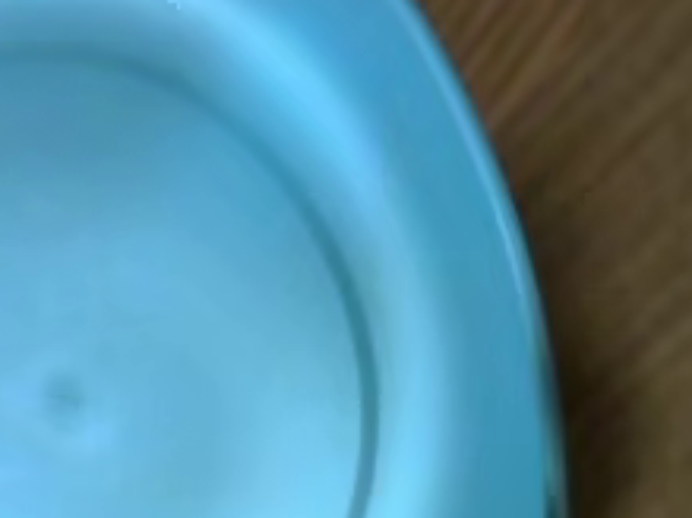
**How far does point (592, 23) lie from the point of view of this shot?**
0.153 meters

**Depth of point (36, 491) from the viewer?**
0.201 meters

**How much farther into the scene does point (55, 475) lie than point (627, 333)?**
0.046 meters

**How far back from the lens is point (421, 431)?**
0.165 meters

